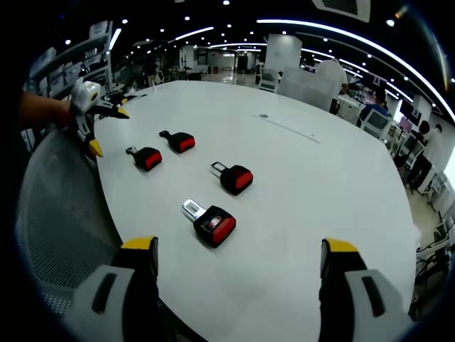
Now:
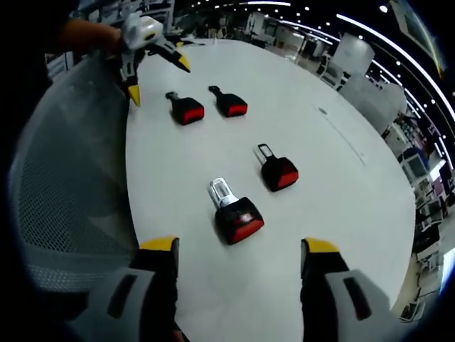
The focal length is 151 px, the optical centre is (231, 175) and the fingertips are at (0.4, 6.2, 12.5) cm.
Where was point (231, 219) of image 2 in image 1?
[206, 225]
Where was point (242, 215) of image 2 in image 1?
[212, 219]
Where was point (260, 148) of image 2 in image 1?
[214, 166]
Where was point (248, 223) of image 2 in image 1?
[220, 223]
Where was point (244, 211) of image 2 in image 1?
[214, 216]
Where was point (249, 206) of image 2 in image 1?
[218, 211]
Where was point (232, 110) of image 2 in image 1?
[182, 145]
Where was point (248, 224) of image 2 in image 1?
[220, 224]
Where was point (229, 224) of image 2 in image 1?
[206, 230]
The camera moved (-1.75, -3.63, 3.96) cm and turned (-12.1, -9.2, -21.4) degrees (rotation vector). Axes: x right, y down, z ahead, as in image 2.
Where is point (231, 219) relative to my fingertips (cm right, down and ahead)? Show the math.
In image 1: (206, 225)
Lens distortion: small
With the camera's turn undone = (206, 225) rotated by (12.1, 9.2, 21.4) degrees = (221, 184)
Disparity in y = 184 − 219 = -35 px
Pixels from centre = 184 − 175 = 9 px
Depth = (focal length × move down − pixels from centre × move ahead) / disparity = (151 × (-3.63) − 9 × 3.96) / (-35) = (-548.13 − 35.64) / (-35) = -583.77 / (-35) = 16.7 cm
Right of the camera = (x − centre x) × depth / focal length = (231 − 231) × 16.7 / 151 = 0.0 cm
Down from the camera = (y − centre y) × depth / focal length = (219 − 175) × 16.7 / 151 = 4.9 cm
Offset = (right, down, depth) − fingertips = (0.0, 4.9, 16.7) − (0.4, 6.2, 12.5) = (-0.4, -1.3, 4.2) cm
If I closed now, would that point be between the fingertips? no
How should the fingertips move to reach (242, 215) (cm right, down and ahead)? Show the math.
In image 1: (212, 219)
Lens distortion: small
With the camera's turn undone = (212, 219) rotated by (12.1, 9.2, 21.4) degrees = (228, 181)
Disparity in y = 181 − 215 = -34 px
Pixels from centre = 181 − 175 = 6 px
Depth = (focal length × move down − pixels from centre × move ahead) / disparity = (151 × (-3.63) − 6 × 3.96) / (-34) = (-548.13 − 23.76) / (-34) = -571.89 / (-34) = 16.8 cm
Right of the camera ≈ 1.1 cm
Down from the camera ≈ 4.6 cm
Offset = (right, down, depth) − fingertips = (1.1, 4.6, 16.8) − (0.4, 6.2, 12.5) = (0.7, -1.6, 4.3) cm
If I closed now, would that point be between the fingertips? no
